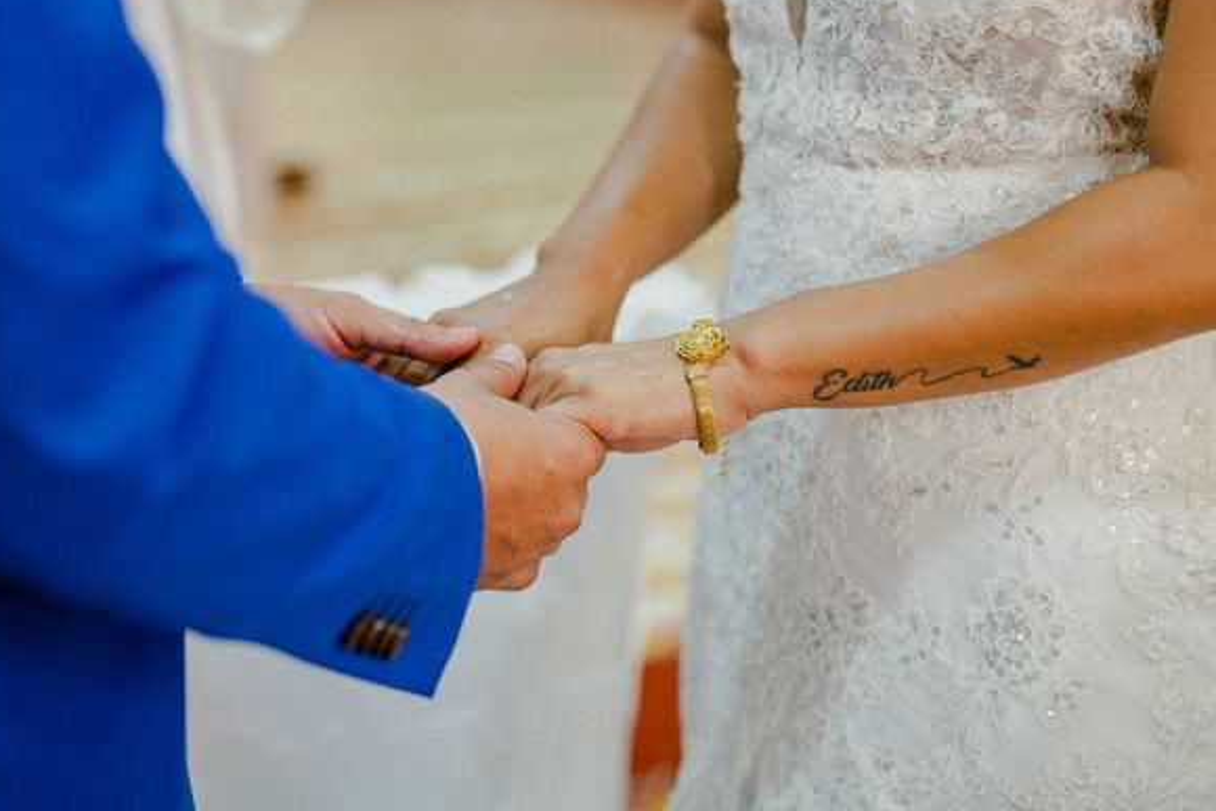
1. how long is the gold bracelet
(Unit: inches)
2.8 in
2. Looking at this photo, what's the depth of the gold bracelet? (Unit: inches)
41.8 in
